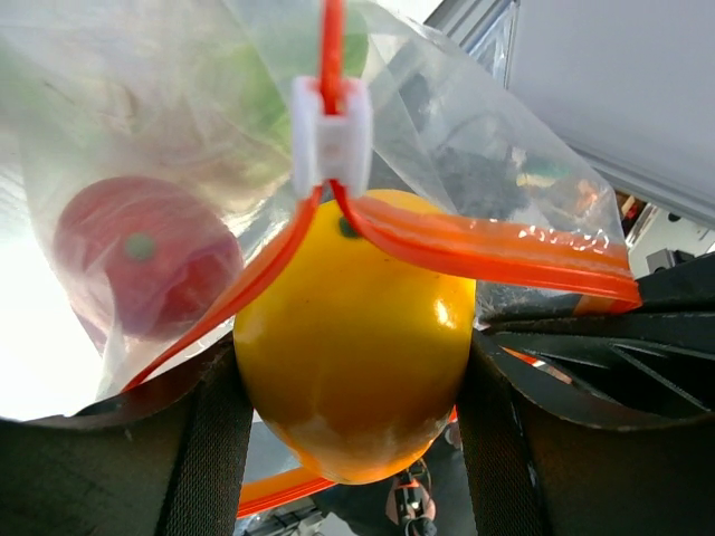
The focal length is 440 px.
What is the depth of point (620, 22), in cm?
49.4
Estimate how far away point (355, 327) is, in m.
0.096
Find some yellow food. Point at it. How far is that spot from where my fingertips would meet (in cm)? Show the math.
Where the fingertips would meet: at (353, 316), depth ≈ 14.9 cm
Yellow food: at (352, 335), depth ≈ 9.6 cm
Ahead = object depth − fingertip depth = 9.6 − 14.9 = -5.3 cm
Right of the fingertips ≈ 0.1 cm
Down from the fingertips ≈ -0.2 cm
Distance = √(ahead² + right² + down²) = √((-5.3)² + 0.1² + (-0.2)²) = 5.3 cm
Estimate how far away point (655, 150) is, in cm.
60.1
